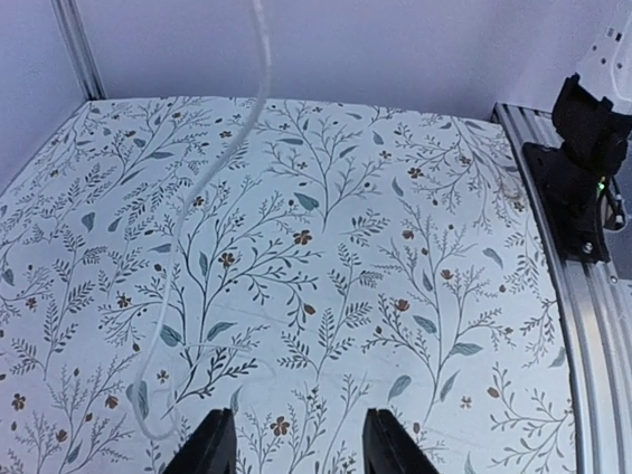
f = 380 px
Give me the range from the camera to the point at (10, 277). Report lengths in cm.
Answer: 32.9 cm
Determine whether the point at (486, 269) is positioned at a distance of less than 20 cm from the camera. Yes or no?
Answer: No
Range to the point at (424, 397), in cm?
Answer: 26.6 cm
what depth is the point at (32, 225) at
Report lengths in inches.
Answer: 14.9 in
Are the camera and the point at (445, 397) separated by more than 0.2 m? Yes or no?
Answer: Yes
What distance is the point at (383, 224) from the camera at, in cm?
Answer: 38.0 cm
